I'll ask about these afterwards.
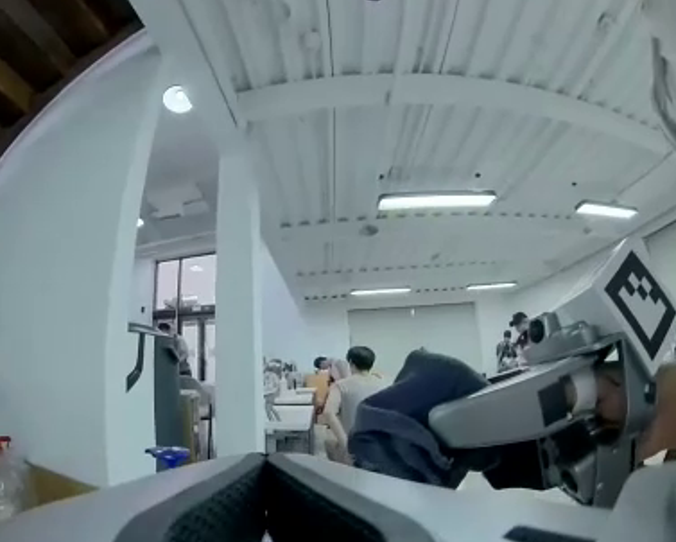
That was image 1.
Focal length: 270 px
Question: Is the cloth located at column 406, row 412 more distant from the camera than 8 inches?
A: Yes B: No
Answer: B

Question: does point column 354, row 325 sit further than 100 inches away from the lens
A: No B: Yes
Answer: B

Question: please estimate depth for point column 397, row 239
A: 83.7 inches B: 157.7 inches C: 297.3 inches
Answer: B

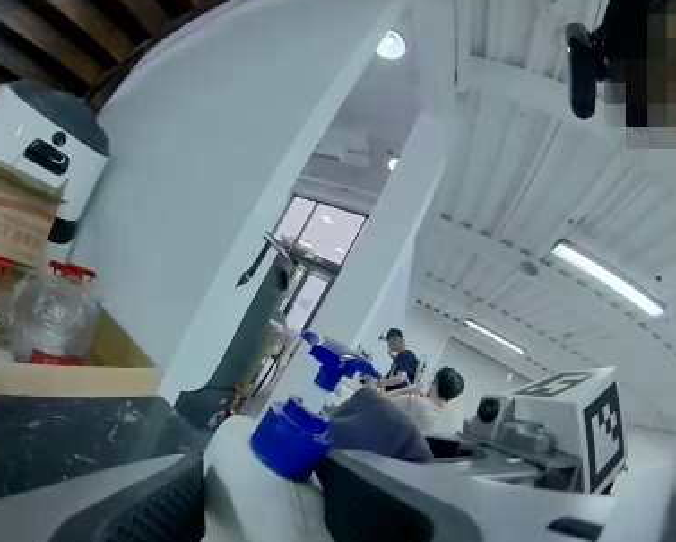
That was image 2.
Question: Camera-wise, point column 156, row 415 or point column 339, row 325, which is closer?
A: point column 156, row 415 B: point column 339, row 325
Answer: A

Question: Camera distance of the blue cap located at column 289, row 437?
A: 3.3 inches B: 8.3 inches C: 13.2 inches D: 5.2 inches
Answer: A

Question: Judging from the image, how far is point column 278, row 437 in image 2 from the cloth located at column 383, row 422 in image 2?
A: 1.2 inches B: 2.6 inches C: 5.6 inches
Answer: B

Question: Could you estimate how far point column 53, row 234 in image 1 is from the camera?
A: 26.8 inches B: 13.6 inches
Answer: A

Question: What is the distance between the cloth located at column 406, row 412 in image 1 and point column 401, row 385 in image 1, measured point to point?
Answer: 0.7 inches

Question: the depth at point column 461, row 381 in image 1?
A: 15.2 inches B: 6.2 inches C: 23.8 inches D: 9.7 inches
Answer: B

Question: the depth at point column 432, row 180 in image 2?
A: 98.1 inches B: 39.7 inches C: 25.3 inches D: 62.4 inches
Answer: D

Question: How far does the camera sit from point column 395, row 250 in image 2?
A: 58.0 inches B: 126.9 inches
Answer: A

